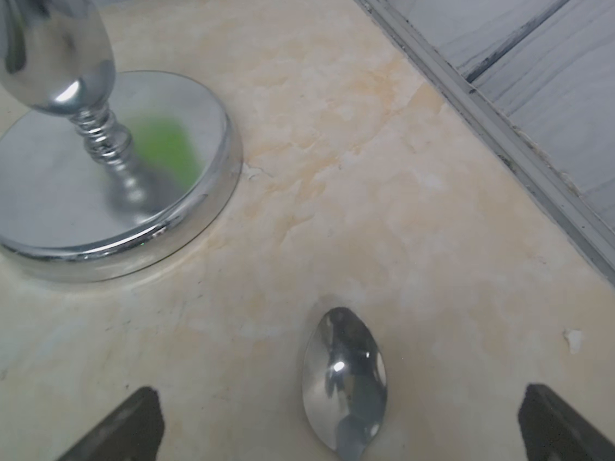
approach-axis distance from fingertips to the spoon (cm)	3.7
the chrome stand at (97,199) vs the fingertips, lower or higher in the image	higher
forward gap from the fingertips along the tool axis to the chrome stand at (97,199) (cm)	10.6
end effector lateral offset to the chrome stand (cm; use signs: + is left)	+13.2
